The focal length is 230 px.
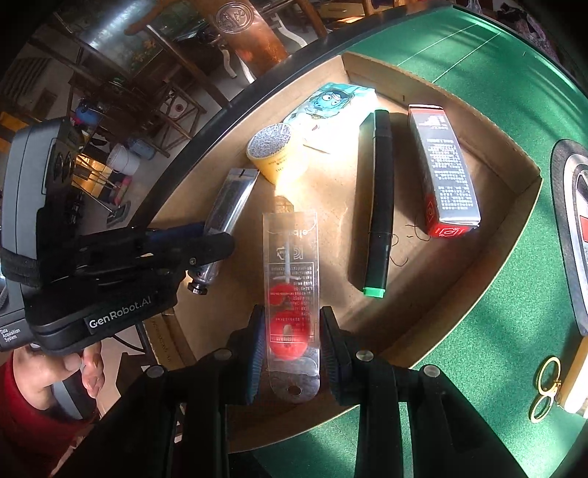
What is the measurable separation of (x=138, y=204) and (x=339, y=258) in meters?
2.25

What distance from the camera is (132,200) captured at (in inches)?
73.44

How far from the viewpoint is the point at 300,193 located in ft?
0.55

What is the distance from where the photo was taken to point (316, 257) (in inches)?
4.56

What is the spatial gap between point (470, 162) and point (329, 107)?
4.80 inches

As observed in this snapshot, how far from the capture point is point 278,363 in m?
0.11

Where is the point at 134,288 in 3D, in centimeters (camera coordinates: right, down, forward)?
(-6.8, 1.5, 8.1)

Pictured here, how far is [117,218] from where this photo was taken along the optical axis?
1850mm

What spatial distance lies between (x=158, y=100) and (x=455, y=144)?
6.705 ft

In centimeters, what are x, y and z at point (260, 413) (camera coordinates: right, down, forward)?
(-2.3, 12.2, 14.0)

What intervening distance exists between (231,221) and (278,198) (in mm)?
41

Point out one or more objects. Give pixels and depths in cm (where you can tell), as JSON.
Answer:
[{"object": "silver tube", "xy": [226, 217], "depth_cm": 16.3}, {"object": "tray floor", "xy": [459, 279], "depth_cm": 11.0}, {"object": "box", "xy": [443, 169], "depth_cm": 10.3}, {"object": "green-tipped marker", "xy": [379, 206], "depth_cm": 12.8}, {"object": "clear blister pack", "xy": [292, 291]}, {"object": "green felt table", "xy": [496, 368]}]

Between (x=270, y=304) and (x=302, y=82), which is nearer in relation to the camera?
(x=270, y=304)

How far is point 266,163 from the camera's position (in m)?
0.15

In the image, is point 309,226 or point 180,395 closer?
point 180,395

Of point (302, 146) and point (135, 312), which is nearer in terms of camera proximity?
point (135, 312)

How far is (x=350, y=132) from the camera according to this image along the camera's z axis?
6.26 inches

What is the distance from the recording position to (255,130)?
18.3 cm
